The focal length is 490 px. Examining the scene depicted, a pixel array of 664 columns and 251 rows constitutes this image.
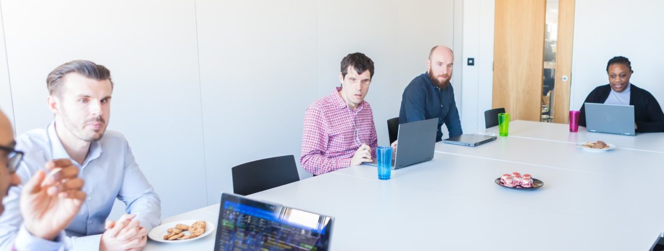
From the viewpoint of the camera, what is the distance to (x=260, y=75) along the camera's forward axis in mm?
3912

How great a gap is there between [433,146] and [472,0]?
3.74 meters

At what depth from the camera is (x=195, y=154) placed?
355 centimetres

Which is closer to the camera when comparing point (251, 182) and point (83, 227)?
point (83, 227)

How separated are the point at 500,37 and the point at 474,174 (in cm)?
377

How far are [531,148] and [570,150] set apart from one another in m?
0.21

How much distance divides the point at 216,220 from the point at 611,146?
2.35m

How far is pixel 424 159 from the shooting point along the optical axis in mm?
2588

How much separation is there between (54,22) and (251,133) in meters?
1.59

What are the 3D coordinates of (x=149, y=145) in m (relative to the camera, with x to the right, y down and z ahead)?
(-1.20, 0.13, 3.25)

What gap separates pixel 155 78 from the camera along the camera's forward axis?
3262 millimetres

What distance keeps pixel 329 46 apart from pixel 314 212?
11.4 ft

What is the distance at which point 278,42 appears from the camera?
158 inches

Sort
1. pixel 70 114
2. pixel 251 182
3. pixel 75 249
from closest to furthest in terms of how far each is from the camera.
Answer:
pixel 75 249 → pixel 70 114 → pixel 251 182

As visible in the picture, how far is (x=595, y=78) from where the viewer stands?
504 centimetres

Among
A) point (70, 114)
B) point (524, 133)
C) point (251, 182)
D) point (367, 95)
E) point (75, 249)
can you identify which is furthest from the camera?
point (367, 95)

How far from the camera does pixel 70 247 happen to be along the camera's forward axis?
52.8 inches

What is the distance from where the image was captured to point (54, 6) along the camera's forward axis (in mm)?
2785

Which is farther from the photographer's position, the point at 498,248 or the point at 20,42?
the point at 20,42

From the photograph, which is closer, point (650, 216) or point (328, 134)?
point (650, 216)

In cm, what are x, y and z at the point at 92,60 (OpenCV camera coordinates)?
(-143, -39, 296)

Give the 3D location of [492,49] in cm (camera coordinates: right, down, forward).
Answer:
(186, -88, 575)

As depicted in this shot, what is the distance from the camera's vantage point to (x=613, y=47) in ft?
16.1
